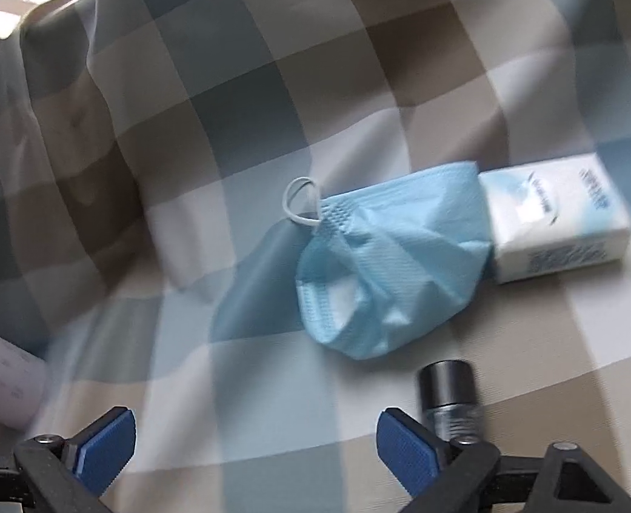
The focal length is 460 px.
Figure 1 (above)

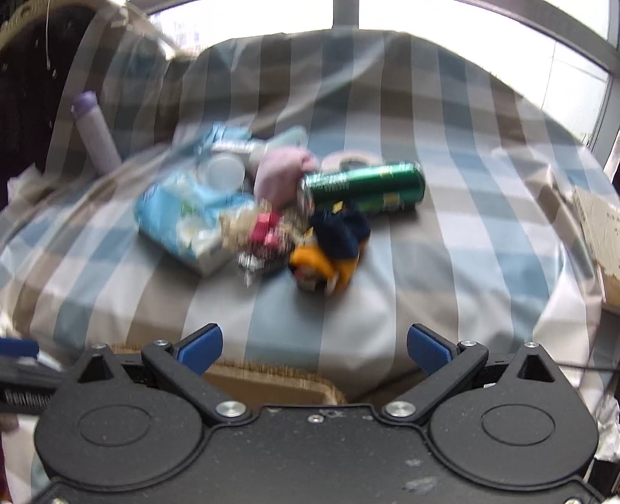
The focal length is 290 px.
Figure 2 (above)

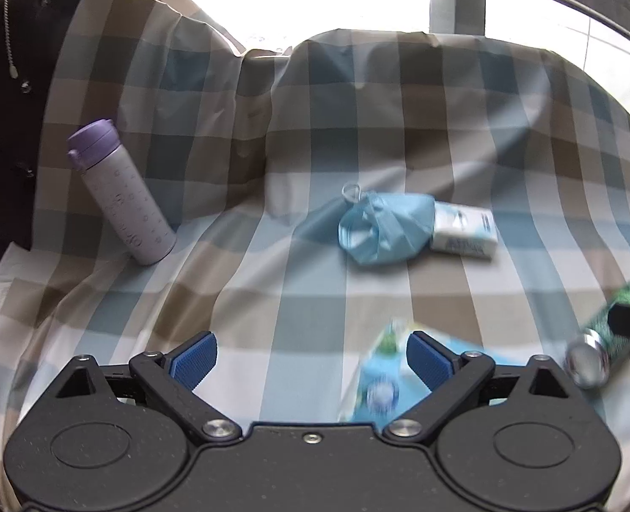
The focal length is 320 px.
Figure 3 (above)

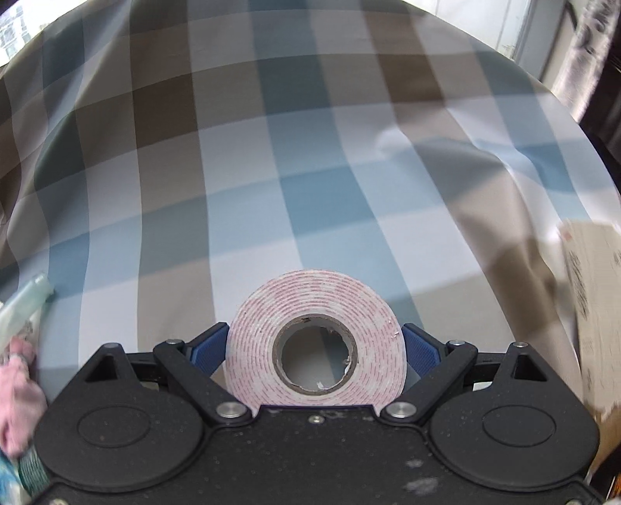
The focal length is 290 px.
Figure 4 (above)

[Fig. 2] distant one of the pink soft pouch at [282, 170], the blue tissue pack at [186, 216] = The pink soft pouch
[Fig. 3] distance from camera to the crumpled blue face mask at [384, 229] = 29.9 centimetres
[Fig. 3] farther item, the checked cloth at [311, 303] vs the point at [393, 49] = The point at [393, 49]
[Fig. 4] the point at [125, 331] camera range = 16.9 centimetres
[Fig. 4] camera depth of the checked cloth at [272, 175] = 23.4 centimetres
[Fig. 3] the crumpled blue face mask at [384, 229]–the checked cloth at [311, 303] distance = 9.9 centimetres
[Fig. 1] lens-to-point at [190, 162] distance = 29.5 centimetres
